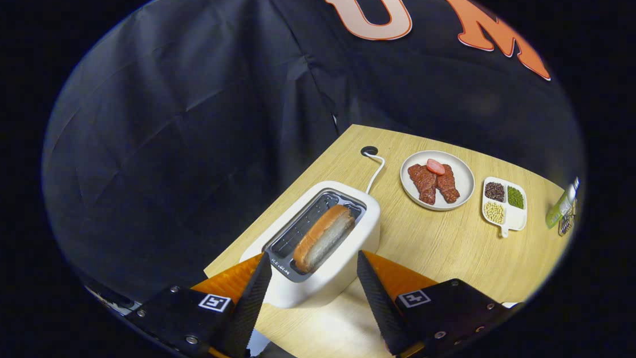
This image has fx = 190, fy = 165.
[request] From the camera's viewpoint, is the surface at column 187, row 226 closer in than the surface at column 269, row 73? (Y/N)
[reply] Y
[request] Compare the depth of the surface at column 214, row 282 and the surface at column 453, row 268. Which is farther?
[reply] the surface at column 453, row 268
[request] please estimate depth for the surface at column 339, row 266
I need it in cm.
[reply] 19.7 cm
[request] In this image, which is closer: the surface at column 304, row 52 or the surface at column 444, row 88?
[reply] the surface at column 444, row 88
